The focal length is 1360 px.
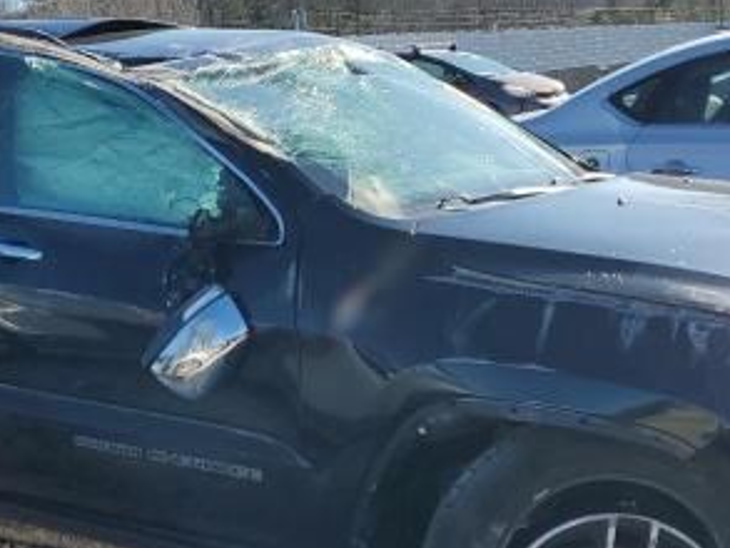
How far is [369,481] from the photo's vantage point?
3259mm

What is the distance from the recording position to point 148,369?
3.53 metres

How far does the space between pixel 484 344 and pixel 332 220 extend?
542mm

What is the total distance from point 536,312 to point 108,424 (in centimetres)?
125

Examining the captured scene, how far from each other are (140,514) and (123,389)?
353mm

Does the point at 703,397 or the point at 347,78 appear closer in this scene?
the point at 703,397

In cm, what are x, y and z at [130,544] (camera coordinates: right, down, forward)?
(-65, 75, 372)

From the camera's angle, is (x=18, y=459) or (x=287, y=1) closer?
(x=18, y=459)

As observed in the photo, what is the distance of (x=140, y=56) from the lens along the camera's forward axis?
3979 millimetres

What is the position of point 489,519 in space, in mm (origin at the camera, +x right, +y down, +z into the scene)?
(283, 558, 3066)

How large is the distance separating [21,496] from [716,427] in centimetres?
207

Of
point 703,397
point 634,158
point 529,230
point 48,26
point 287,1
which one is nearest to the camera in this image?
point 703,397

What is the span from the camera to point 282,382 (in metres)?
3.35

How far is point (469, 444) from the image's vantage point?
3.25 m

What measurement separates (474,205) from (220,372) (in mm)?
823

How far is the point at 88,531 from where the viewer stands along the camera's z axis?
12.5ft

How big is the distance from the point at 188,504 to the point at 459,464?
0.75 metres

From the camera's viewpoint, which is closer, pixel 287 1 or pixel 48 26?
pixel 48 26

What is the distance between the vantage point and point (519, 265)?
3.17 m

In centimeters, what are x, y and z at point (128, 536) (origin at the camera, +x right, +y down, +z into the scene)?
(-65, 73, 370)

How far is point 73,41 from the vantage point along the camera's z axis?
162 inches

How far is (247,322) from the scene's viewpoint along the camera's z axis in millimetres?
3388

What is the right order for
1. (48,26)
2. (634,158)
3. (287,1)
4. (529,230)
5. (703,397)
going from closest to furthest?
(703,397) → (529,230) → (48,26) → (634,158) → (287,1)
